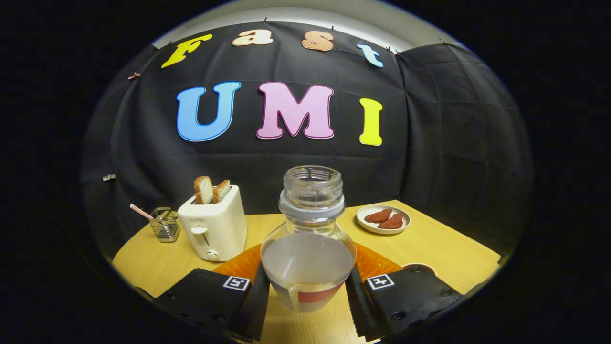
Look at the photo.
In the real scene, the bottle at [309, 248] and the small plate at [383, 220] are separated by 485 mm, point to point.
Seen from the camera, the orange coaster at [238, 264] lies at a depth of 88 mm.
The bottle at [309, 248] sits 85 mm from the camera.
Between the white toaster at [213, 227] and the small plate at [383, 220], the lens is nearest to the white toaster.
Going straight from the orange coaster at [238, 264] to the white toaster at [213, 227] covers 206 mm.
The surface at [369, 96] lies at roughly 737 mm from the camera.
